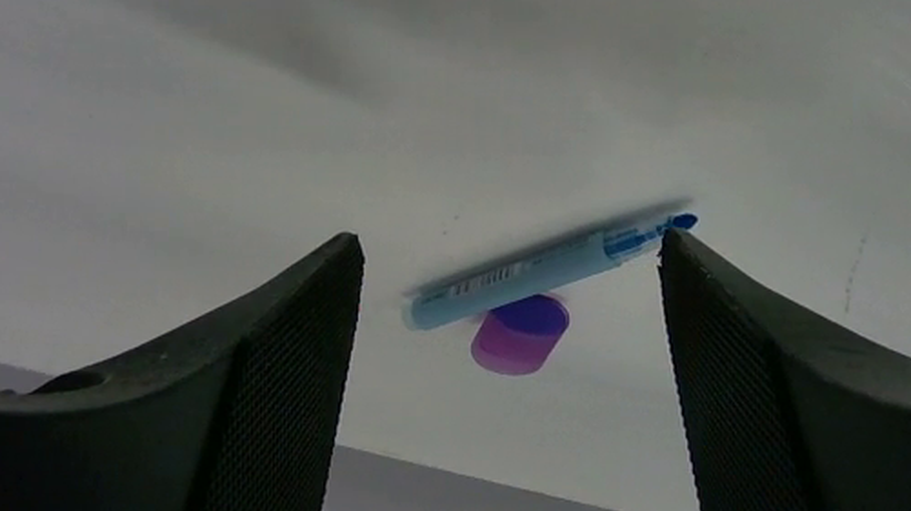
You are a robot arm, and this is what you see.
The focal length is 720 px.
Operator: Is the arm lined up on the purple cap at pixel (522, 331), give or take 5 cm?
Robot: No
